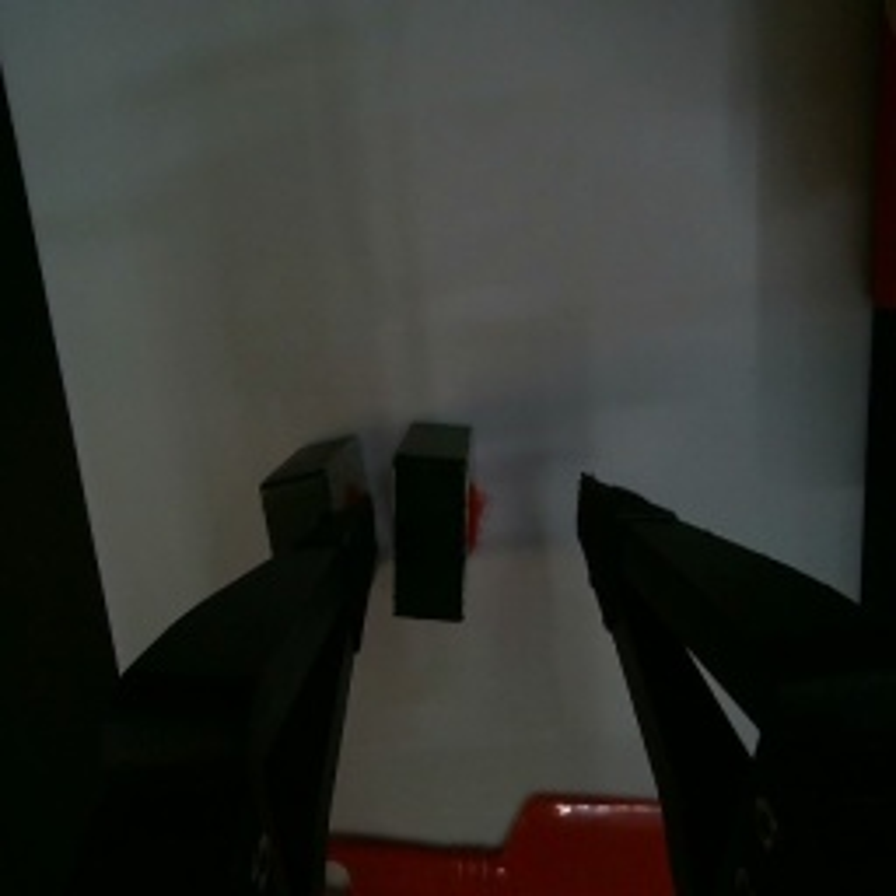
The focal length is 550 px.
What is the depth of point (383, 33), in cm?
16.5
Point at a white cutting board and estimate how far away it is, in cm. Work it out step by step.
Pixel: (526, 246)
Edges: (75, 421), (862, 421)
Size in pixels = 862 - 75 = 787 px
Physical size ≈ 26.8 cm
Distance from the camera = focal length × physical size / size in pixels = 550 × 26.8 / 787 = 18.7 cm
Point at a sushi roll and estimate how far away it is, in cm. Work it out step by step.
Pixel: (428, 519)
Edges: (398, 521), (468, 523)
Size in pixels = √((468 - 398)² + (523 - 521)²) = 70 px
Physical size ≈ 2.0 cm
Distance from the camera = focal length × physical size / size in pixels = 550 × 2.0 / 70 = 15.7 cm
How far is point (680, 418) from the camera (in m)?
0.178
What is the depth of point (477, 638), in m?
0.198
